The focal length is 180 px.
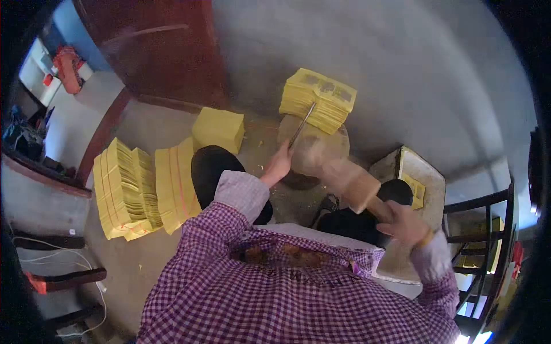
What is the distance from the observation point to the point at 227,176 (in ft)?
1.29

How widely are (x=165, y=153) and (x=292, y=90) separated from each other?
65.2 centimetres

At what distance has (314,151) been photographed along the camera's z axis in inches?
15.48

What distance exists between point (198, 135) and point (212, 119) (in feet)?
0.31

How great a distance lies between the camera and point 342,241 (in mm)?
406

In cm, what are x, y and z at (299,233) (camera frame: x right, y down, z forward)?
(6.9, 15.4, 41.7)

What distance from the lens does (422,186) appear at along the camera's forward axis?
27.80 inches

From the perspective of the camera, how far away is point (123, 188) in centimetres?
56.6

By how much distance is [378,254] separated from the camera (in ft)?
1.31

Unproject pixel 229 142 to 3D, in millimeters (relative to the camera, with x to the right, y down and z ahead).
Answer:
(-180, -126, 738)

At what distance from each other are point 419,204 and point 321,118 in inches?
29.08

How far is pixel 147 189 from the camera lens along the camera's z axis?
74.3cm

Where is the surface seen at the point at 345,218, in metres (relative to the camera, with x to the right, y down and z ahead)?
(0.309, 0.196, 0.679)

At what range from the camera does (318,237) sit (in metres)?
0.41

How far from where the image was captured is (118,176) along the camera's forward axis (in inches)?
21.91

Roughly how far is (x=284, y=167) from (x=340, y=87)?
33.1 cm

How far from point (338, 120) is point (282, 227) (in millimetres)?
372

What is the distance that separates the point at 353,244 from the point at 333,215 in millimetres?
301
